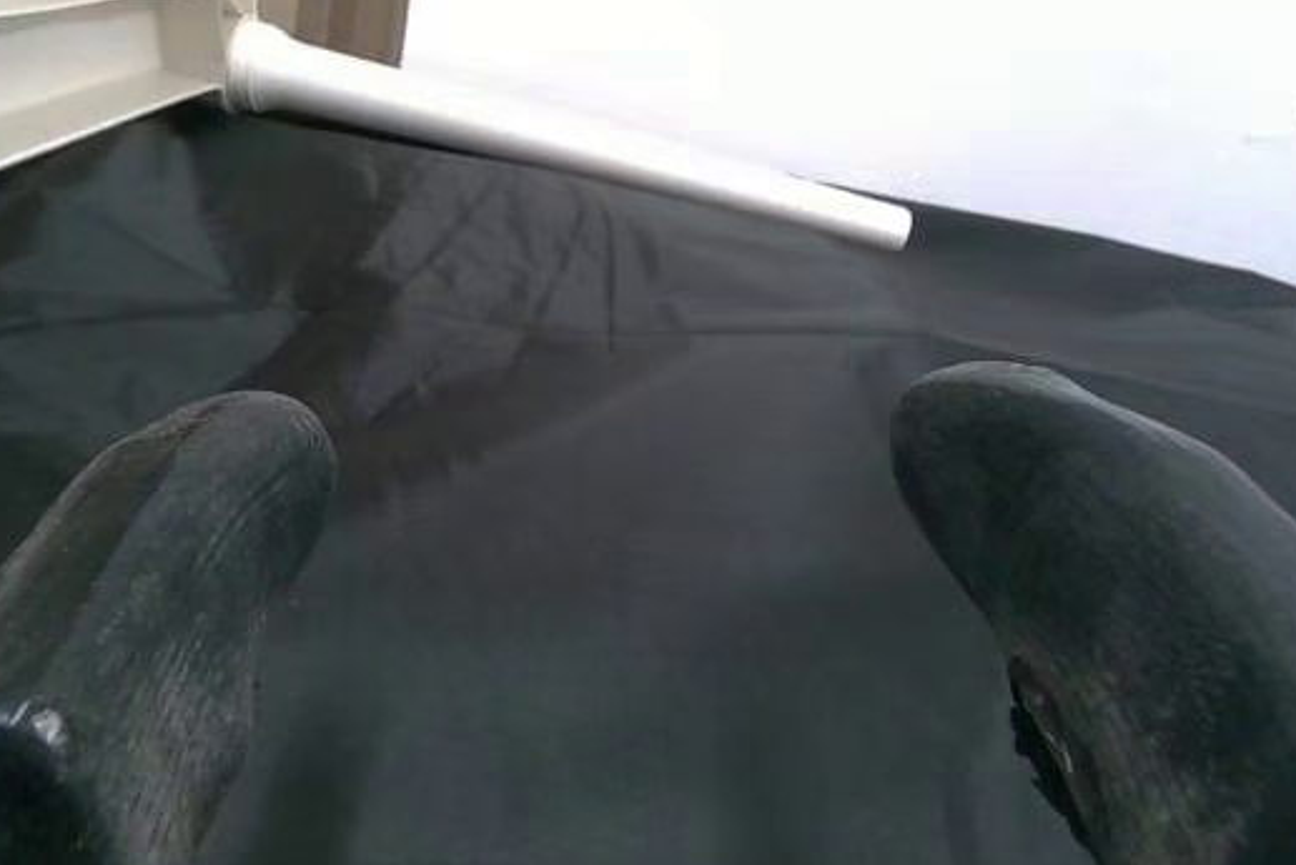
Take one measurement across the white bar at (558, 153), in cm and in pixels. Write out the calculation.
Actual size: about 34.8 cm
Endpoints: (230, 59), (892, 249)
Apparent size = sqrt((892 - 230)^2 + (249 - 59)^2) = 689 px
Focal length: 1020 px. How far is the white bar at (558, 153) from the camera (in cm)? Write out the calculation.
Depth = focal length * actual size / apparent size = 1020 * 34.8 / 689 = 51.5 cm
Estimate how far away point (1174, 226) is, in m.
0.589
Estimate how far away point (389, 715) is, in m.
0.163
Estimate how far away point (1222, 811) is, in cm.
6.0
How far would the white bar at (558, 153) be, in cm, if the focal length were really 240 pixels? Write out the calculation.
Depth = focal length * actual size / apparent size = 240 * 34.8 / 689 = 12.1 cm
